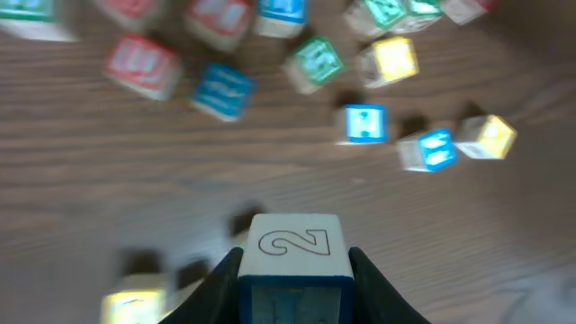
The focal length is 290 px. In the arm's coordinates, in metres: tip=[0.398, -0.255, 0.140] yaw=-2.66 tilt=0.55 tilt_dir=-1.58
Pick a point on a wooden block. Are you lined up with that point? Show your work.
Wooden block: pixel (292, 242)
Going straight down, the gripper lands at: (286, 265)
Error right in the image: about -0.002 m
Error up in the image: about 0.010 m
Image right, in the arm's axes = (cos(yaw), sin(yaw)) = (cos(-2.66), sin(-2.66)) = (-0.886, -0.463)
Image up, in the arm's axes = (-sin(yaw), cos(yaw)) = (0.463, -0.886)
Move = error right * image right + error up * image up = -0.002 * (-0.886, -0.463) + 0.010 * (0.463, -0.886) = (0.006, -0.008) m
Target = tip + move = (0.398, -0.255) + (0.006, -0.008) = (0.404, -0.263) m
Distance to move = sqrt(0.006^2 + (-0.008)^2) = 0.010 m
Lined up (within 0.02 m)? 0.010 < 0.02, so yes
